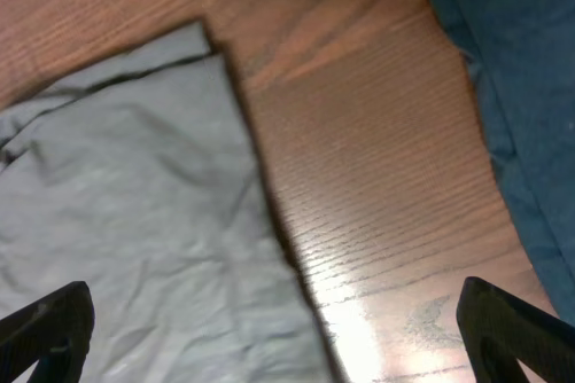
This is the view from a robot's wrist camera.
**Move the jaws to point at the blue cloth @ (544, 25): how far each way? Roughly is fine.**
16cm to the right, 6cm up

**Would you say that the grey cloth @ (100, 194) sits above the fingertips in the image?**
yes

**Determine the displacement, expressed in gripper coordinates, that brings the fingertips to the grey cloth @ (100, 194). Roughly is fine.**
14cm to the left, 6cm down, 18cm forward

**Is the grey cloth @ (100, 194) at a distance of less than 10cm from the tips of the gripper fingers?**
no

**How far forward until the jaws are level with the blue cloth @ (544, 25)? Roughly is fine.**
16cm

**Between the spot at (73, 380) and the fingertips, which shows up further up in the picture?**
the fingertips

